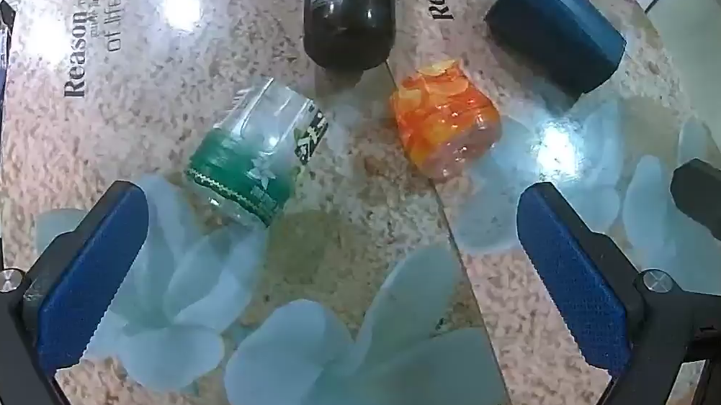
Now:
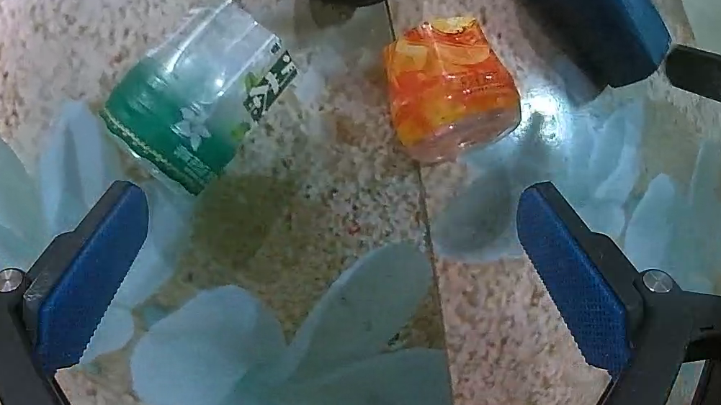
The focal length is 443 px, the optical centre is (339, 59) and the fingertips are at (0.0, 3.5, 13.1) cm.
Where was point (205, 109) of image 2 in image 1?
[269, 158]
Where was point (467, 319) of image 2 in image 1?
[496, 299]
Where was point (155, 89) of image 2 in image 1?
[228, 148]
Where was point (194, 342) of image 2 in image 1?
[275, 351]
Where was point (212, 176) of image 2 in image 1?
[278, 210]
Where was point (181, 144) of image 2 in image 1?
[255, 185]
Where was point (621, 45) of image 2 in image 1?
[584, 60]
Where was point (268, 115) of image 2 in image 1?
[310, 162]
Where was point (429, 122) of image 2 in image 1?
[431, 144]
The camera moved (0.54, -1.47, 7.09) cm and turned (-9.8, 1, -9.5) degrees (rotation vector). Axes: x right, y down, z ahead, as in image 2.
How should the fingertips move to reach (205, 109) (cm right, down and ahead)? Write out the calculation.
Match in image 1: (269, 158)
Lens distortion: small
With the camera's turn undone = (269, 158) rotated by (9.8, -1, 9.5) degrees = (254, 68)
Shift in x = 254 - 205 = 49 px
Pixels from centre = 254 - 339 = -85 px
Depth = (focal length * move right - pixels from centre * move ahead) / shift = (443 * 0.54 - (-85) * 7.09) / 49 = (239.22 - (-602.65)) / 49 = 841.87 / 49 = 17.2 cm
Right of the camera: about -5.4 cm
Down from the camera: about 2.0 cm
Offset = (right, down, depth) - fingertips = (-5.4, 2.0, 17.2) - (0.0, 3.5, 13.1) = (-5.4, -1.5, 4.1) cm
Between the fingers? no
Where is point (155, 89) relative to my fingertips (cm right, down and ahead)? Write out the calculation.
Match in image 1: (228, 148)
Lens distortion: too large to triangulate
Depth: about 16.9 cm
Right of the camera: about -7.5 cm
Down from the camera: about 1.2 cm
Offset = (right, down, depth) - fingertips = (-7.5, 1.2, 16.9) - (0.0, 3.5, 13.1) = (-7.5, -2.3, 3.8) cm
Between the fingers? no
